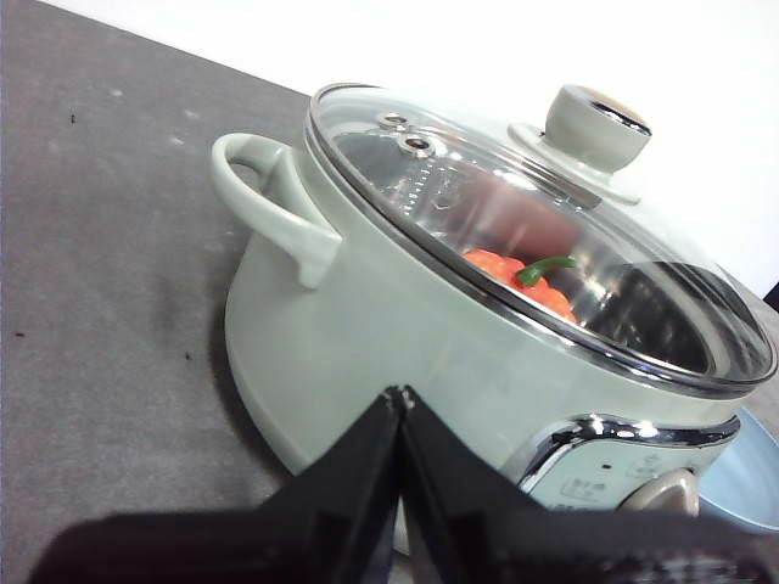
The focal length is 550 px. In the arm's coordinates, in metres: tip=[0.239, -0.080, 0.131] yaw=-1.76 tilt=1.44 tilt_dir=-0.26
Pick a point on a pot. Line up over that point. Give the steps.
Pot: pixel (363, 291)
Where the gripper would land: below the picture
Gap right in the picture ≈ -0.008 m
Gap up in the picture ≈ 0.065 m
Picture right, in the arm's axes = (cos(yaw), sin(yaw)) = (cos(-1.76), sin(-1.76)) = (-0.188, -0.982)
Picture up, in the arm's axes = (-sin(yaw), cos(yaw)) = (0.982, -0.188)
Move = gap right * picture right + gap up * picture up = -0.008 * (-0.188, -0.982) + 0.065 * (0.982, -0.188) = (0.065, -0.004) m
New position = tip + move = (0.239, -0.080) + (0.065, -0.004) = (0.304, -0.084) m
Length of the move = sqrt(0.065^2 + (-0.004)^2) = 0.065 m
Lined up before the move (within 0.02 m)? 0.065 >= 0.02, so no
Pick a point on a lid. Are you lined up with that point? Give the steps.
Lid: pixel (659, 315)
Where the gripper would land: below the picture
Gap right in the picture ≈ 0.156 m
Gap up in the picture ≈ 0.150 m
Picture right, in the arm's axes = (cos(yaw), sin(yaw)) = (cos(-1.76), sin(-1.76)) = (-0.188, -0.982)
Picture up, in the arm's axes = (-sin(yaw), cos(yaw)) = (0.982, -0.188)
Move = gap right * picture right + gap up * picture up = 0.156 * (-0.188, -0.982) + 0.150 * (0.982, -0.188) = (0.118, -0.181) m
New position = tip + move = (0.239, -0.080) + (0.118, -0.181) = (0.357, -0.261) m
Length of the move = sqrt(0.118^2 + (-0.181)^2) = 0.216 m
Lined up (within 0.02 m)? 0.216 >= 0.02, so no
